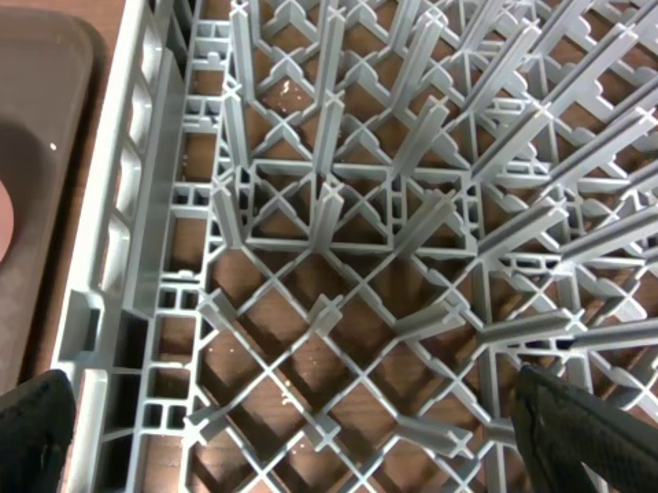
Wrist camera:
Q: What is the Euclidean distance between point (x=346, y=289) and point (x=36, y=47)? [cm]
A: around 30.0 cm
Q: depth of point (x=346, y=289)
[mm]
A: around 289 mm
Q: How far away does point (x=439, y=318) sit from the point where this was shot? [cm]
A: around 23.6 cm
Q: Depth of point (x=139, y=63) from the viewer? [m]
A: around 0.222 m
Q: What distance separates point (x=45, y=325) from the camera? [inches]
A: around 10.5 in
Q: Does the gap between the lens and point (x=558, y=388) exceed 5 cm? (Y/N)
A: Y
